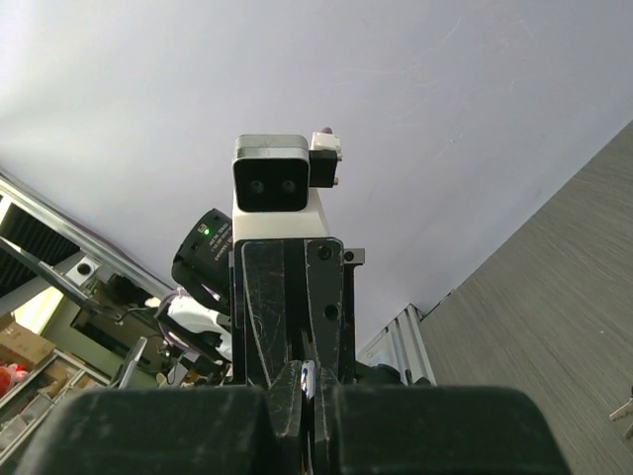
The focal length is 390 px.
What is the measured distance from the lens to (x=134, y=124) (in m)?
0.538

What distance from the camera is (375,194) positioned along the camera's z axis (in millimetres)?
573

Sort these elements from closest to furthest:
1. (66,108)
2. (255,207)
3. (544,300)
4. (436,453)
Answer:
(436,453) → (255,207) → (544,300) → (66,108)

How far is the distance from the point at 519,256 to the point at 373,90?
287 millimetres

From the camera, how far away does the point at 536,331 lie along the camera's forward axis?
418mm

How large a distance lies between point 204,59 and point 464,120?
353 millimetres

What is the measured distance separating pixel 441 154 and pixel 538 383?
0.313 meters

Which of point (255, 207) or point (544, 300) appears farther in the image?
point (544, 300)

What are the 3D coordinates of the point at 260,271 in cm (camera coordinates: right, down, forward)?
(-2.6, 1.5, 17.4)

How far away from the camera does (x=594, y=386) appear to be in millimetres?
342

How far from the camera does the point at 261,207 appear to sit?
0.667 ft

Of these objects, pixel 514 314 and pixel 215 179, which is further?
pixel 215 179

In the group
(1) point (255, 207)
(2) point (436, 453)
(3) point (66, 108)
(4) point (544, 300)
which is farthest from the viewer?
(3) point (66, 108)

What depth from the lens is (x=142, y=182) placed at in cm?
57.9

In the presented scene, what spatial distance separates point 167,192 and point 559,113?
1.850 ft

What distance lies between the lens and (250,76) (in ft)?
1.644

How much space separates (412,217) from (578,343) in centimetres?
27.9

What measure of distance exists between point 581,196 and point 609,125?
0.123m

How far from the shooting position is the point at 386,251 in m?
0.618

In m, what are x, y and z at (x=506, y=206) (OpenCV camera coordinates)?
(0.283, -0.046, 0.577)

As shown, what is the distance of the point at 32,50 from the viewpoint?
0.505m

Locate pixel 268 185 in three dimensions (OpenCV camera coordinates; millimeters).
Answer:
(-25, -26, 195)

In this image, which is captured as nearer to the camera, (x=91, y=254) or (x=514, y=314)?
(x=514, y=314)
